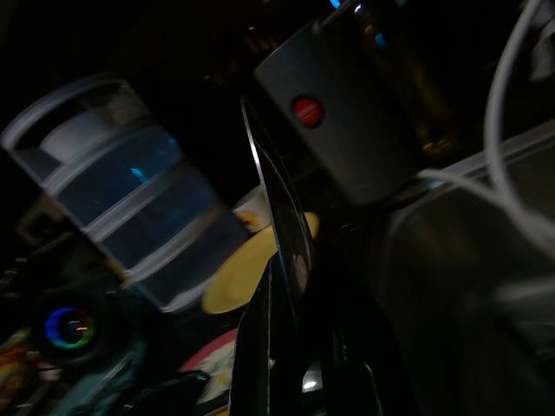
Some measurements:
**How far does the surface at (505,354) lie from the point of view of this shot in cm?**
Approximately 40.9 centimeters

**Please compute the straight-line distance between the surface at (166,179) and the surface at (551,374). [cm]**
Approximately 57.9 centimeters

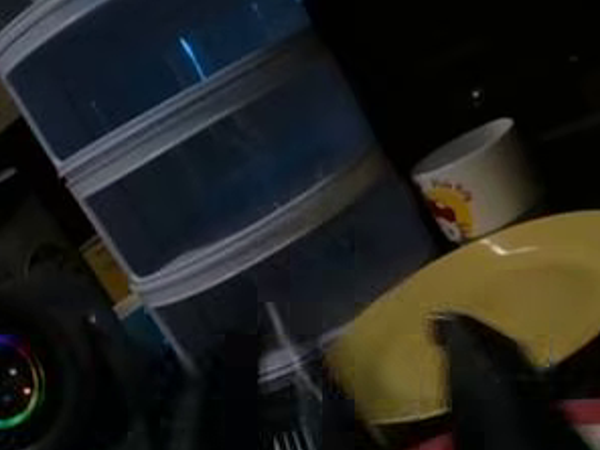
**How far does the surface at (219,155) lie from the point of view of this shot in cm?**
Approximately 57.2 centimeters

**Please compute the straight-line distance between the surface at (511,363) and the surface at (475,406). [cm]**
Approximately 0.6 centimeters

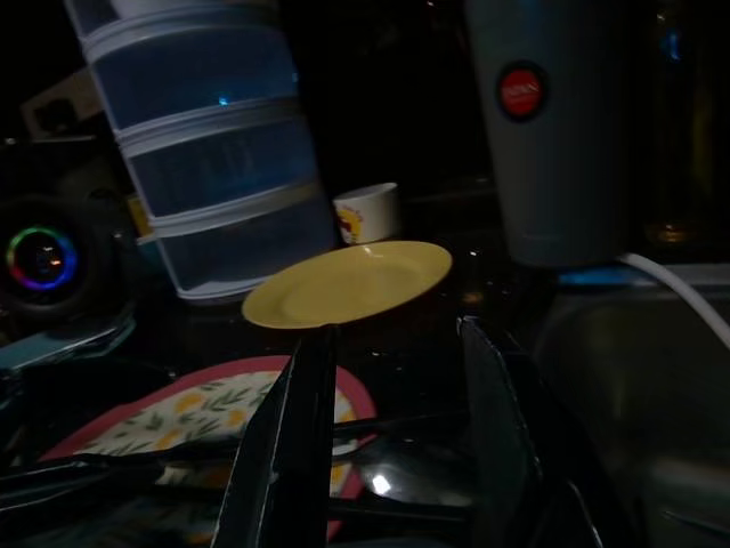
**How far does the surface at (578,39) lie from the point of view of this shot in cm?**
Approximately 34.5 centimeters

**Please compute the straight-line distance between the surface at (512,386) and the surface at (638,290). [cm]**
Approximately 37.7 centimeters

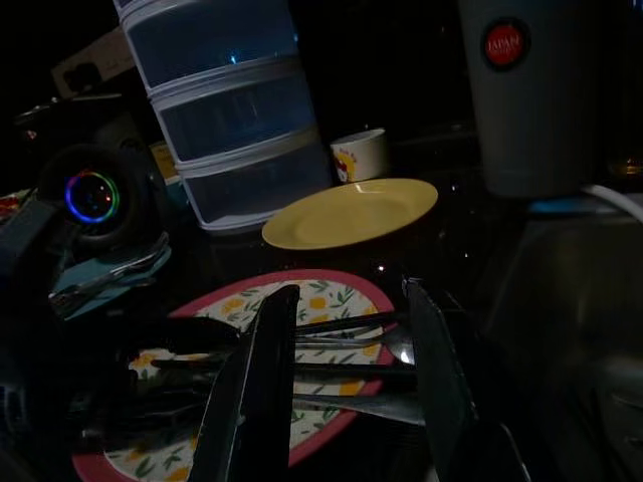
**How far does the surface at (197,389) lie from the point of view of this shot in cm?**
Approximately 24.9 centimeters

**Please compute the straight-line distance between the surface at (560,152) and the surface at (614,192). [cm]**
Approximately 6.8 centimeters

